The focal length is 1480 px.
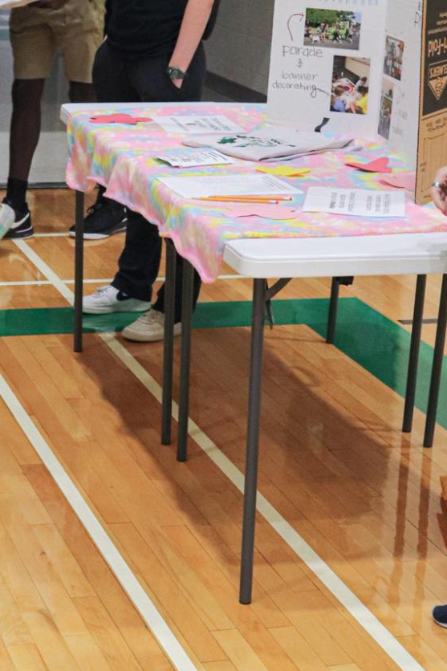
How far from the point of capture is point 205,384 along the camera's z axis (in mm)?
4346

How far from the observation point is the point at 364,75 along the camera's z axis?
152 inches

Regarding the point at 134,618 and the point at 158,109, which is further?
the point at 158,109

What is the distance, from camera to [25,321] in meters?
4.81

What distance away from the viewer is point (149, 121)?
4.01 metres

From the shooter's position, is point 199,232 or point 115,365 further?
point 115,365

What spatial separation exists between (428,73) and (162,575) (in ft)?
4.06

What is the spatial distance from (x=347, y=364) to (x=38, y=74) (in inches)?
75.0

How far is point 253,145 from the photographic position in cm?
377

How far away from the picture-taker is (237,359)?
457cm

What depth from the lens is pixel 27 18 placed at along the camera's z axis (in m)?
5.61

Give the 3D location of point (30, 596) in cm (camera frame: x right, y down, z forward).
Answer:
(-40, 53, 310)

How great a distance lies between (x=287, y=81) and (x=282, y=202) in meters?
0.83

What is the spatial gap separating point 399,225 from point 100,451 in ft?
3.68

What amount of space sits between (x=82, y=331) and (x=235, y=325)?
547mm

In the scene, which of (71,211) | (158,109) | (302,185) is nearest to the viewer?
(302,185)

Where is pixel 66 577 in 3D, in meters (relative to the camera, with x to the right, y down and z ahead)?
(-0.33, 0.51, 3.18)

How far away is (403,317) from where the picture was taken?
5031 millimetres

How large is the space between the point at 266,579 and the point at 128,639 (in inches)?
15.5

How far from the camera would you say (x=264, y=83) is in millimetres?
8736

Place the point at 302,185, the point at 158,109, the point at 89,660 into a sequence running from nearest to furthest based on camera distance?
the point at 89,660
the point at 302,185
the point at 158,109

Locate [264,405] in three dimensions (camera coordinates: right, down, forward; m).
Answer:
(0.11, 0.19, 4.21)

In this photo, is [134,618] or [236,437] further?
[236,437]
